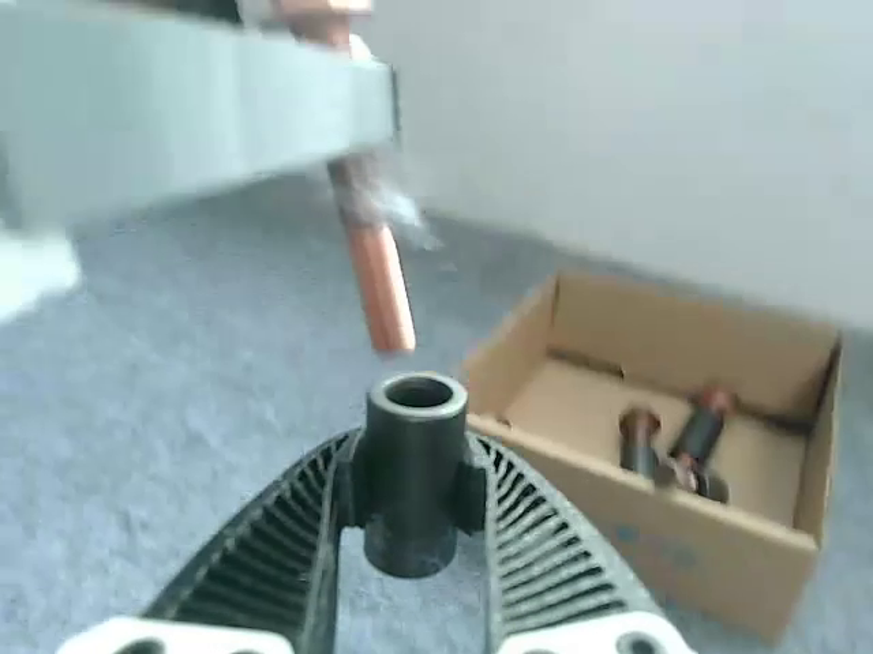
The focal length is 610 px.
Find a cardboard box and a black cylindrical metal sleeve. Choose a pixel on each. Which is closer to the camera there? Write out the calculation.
Cardboard box: pixel (589, 348), depth ≈ 37.1 cm
Black cylindrical metal sleeve: pixel (413, 442), depth ≈ 10.5 cm
Compare the depths: 10.5 < 37.1
Answer: black cylindrical metal sleeve
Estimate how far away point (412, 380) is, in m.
0.117
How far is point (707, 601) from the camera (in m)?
0.233
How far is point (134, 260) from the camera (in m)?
0.530
